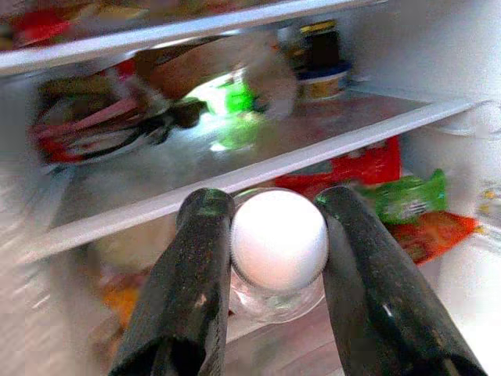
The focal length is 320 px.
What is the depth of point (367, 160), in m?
0.44
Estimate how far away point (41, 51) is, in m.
0.22
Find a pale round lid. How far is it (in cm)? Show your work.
Position in the image: (279, 229)
Edge pixels: (279, 190), (279, 291)
Size in pixels = 291 - 190 = 101 px
Real size ≈ 2.7 cm
Depth = focal length × real size / size in pixels = 320 × 2.7 / 101 = 8.6 cm
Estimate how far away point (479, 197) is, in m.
0.44
